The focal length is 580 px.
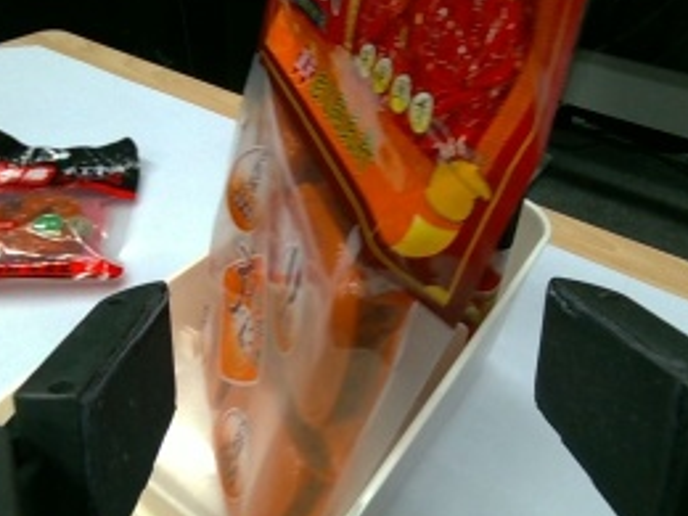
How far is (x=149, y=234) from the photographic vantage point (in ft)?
1.25

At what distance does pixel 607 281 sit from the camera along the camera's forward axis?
1.267ft

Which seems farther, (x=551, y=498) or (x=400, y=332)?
(x=551, y=498)

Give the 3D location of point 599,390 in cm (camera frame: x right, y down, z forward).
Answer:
(3.7, 1.9, 8.5)

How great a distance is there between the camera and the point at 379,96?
14.1 cm

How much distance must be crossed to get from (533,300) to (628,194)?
5.161 feet

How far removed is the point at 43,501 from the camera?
6.5 cm

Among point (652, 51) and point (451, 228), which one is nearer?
point (451, 228)

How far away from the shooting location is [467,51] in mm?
114

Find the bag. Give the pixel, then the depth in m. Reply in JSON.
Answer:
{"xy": [385, 160], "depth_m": 0.137}

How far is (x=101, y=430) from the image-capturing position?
0.220 feet

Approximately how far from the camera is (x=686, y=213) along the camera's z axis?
1.70m

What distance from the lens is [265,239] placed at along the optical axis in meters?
0.21

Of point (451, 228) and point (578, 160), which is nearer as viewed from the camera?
point (451, 228)

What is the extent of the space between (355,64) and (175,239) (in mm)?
255

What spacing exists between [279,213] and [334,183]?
0.04 metres

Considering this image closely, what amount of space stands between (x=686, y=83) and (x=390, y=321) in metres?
1.64

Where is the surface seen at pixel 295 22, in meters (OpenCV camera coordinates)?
(-0.018, -0.084, 0.208)
